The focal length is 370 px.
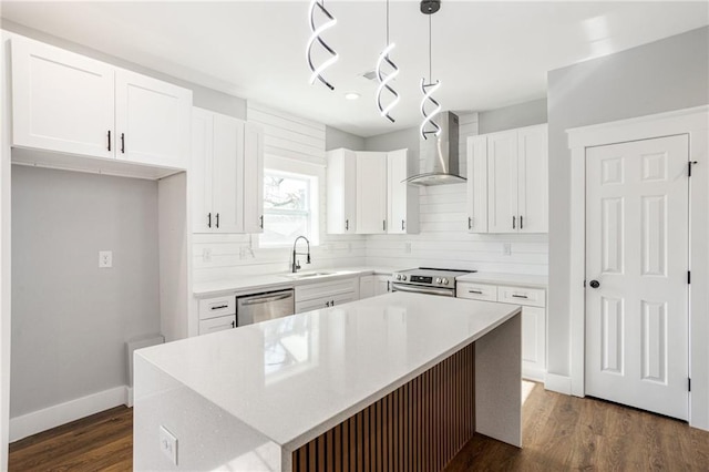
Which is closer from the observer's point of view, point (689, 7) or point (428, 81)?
point (689, 7)

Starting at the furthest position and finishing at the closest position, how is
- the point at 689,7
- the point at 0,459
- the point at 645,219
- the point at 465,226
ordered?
the point at 465,226 → the point at 645,219 → the point at 689,7 → the point at 0,459

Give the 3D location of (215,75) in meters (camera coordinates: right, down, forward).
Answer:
(-1.22, -1.40, 3.25)

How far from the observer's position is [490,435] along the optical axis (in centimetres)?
248

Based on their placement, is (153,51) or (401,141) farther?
(401,141)

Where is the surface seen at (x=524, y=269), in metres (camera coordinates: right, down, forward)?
(1.81, 0.36, 3.96)

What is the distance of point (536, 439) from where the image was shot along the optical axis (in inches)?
96.6

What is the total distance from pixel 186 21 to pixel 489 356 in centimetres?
297

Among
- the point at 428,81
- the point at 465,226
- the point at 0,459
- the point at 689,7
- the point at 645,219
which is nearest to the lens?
the point at 0,459

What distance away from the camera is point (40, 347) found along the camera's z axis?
2607 mm

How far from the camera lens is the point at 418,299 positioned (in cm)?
250

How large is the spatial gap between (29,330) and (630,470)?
3913mm

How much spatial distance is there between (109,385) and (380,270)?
113 inches

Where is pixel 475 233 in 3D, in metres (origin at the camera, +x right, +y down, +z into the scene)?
(1.37, -0.03, 4.18)

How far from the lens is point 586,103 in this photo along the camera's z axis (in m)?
3.04

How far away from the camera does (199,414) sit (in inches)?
42.7

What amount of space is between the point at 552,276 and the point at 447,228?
1542 mm

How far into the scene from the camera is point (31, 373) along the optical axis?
8.42 ft

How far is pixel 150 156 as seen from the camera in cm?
264

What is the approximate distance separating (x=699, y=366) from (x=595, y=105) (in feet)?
6.74

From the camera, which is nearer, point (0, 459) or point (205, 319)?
point (0, 459)

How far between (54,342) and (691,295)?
455 cm

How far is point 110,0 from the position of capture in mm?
2209
